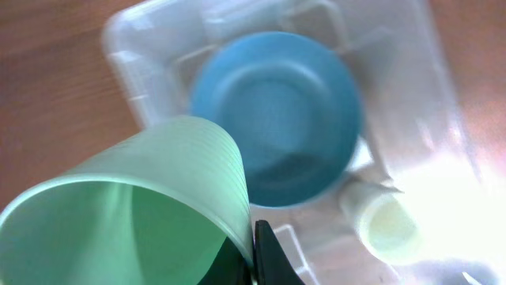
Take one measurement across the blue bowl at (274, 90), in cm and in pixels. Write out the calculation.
Actual size ~ 20.2 cm
Edges: (236, 41), (330, 184)
Apparent size = sqrt((330 - 236)**2 + (184 - 41)**2) = 171 px
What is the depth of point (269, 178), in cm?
33.9
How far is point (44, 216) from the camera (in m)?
0.091
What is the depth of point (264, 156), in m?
0.352
